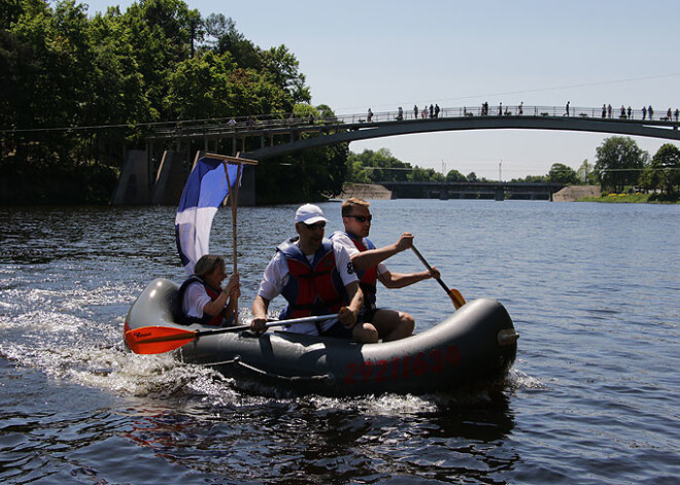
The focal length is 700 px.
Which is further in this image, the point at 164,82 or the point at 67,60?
the point at 164,82

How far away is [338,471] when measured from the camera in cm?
522

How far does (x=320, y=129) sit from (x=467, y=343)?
53.9 meters

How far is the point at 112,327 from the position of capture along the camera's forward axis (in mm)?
10219

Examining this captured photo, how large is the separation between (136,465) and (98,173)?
49.7m

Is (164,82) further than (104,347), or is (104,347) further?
(164,82)

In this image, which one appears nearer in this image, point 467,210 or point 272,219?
point 272,219

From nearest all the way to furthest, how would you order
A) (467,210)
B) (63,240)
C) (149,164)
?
(63,240)
(149,164)
(467,210)

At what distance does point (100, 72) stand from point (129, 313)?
4388 centimetres

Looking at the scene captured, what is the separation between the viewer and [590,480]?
5.17 metres

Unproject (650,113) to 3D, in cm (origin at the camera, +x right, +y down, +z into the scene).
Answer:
(2499, -1036, 5641)

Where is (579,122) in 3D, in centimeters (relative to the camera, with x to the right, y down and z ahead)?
(1919, -966, 5619)

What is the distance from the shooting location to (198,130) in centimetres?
6062

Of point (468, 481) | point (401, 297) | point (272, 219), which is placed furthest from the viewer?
point (272, 219)

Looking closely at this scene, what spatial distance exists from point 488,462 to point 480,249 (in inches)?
773

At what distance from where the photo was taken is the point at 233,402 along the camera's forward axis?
6.85 m

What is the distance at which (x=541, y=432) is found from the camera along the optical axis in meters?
6.15

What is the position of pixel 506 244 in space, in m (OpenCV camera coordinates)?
(6.48, 0.08, 27.31)

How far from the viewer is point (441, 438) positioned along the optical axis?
5.91m

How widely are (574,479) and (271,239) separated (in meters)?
20.7

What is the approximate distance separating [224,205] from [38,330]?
44.6 meters

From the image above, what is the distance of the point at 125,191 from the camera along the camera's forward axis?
53.0 metres

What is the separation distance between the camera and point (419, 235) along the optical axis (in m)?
32.0
